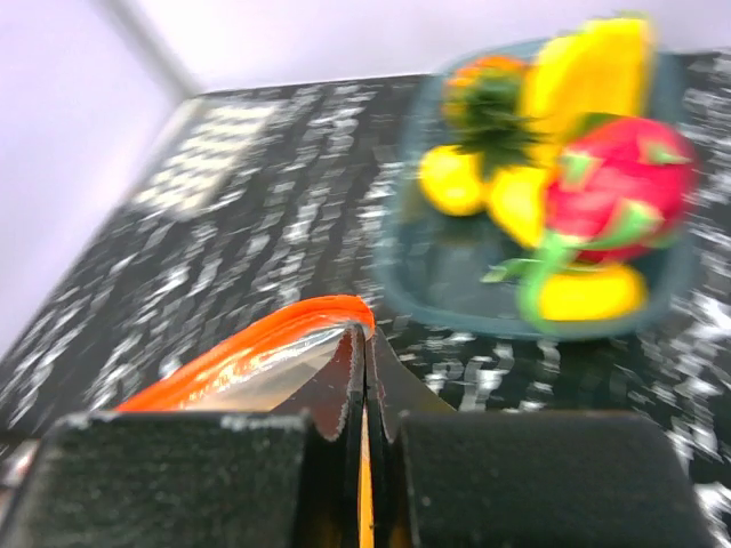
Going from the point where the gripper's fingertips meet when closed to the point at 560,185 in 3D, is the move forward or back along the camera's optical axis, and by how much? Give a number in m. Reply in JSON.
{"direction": "forward", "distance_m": 0.169}

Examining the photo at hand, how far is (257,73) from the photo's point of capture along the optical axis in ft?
2.625

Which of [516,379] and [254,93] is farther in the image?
[254,93]

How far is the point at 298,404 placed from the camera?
0.277 feet

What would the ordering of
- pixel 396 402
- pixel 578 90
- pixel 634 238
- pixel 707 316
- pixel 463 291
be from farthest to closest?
pixel 463 291 > pixel 578 90 > pixel 707 316 > pixel 634 238 > pixel 396 402

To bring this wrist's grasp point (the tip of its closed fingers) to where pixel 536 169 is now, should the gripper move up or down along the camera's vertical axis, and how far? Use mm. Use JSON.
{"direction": "up", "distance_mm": 120}

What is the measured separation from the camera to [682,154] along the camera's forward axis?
30.0cm

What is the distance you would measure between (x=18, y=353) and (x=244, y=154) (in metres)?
0.442

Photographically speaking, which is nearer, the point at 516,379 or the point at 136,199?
the point at 516,379

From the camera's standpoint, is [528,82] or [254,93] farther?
[254,93]

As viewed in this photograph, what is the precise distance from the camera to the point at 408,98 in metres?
0.656

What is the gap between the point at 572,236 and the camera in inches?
12.14

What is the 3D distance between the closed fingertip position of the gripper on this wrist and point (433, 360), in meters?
0.287

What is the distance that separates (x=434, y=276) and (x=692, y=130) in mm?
311

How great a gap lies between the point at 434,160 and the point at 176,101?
26.05 inches

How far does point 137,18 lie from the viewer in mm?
778

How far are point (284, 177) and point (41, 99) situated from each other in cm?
41.1

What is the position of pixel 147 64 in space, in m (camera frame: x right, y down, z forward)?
(-0.414, -0.400, 0.826)

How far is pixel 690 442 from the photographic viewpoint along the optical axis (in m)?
0.033

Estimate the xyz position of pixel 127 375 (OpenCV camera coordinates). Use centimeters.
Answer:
(-29.9, 11.8, 54.6)

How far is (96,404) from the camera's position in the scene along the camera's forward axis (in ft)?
1.758

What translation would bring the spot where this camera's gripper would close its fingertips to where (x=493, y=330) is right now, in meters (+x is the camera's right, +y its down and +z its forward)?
(0.096, 0.020, 0.193)

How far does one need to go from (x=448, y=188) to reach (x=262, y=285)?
0.827 ft

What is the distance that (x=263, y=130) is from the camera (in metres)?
0.740

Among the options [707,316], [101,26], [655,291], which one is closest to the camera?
[655,291]

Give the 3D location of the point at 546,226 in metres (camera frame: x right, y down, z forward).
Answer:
(0.131, -0.039, 0.330)

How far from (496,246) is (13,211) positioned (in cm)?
71.1
